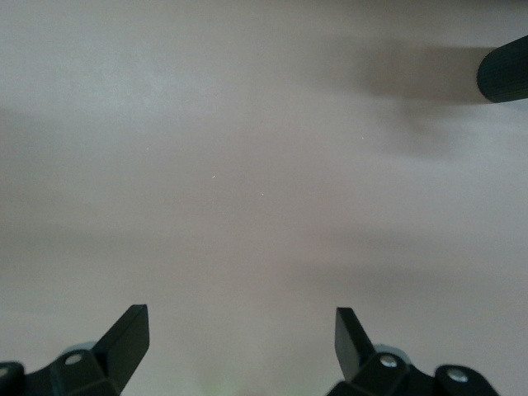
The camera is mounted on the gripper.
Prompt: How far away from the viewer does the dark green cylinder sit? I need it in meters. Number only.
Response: 0.492

